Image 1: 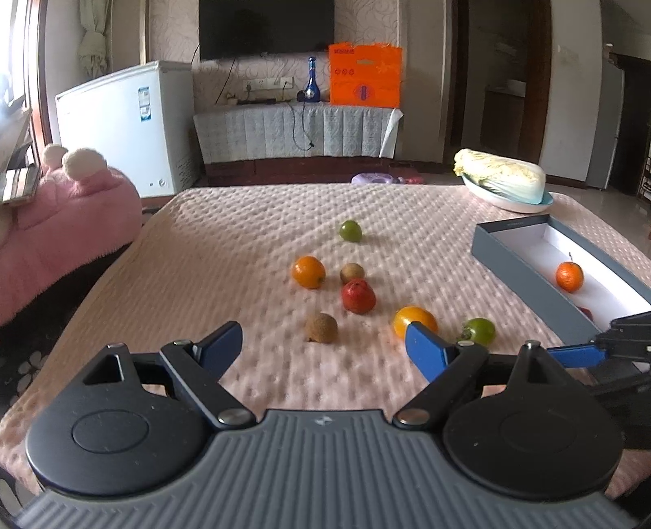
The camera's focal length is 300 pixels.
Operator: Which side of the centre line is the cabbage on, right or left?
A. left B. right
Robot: B
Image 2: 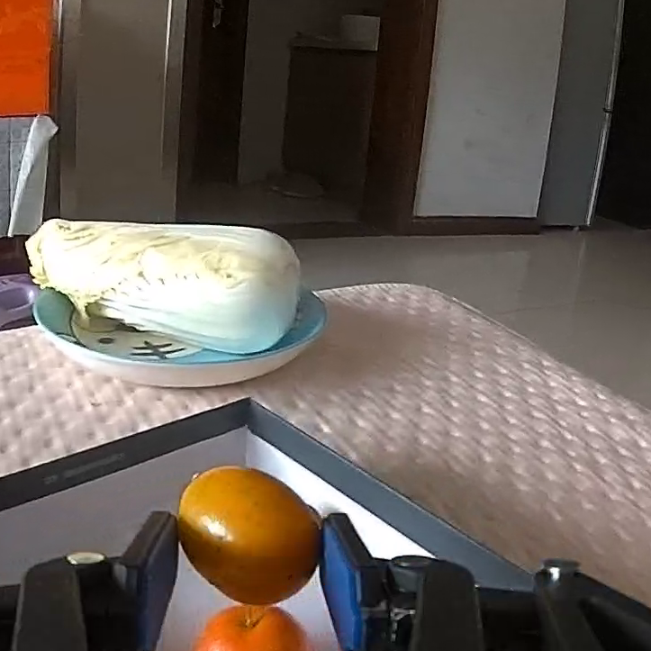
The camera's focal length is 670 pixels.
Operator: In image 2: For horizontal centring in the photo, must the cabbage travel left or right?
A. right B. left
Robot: A
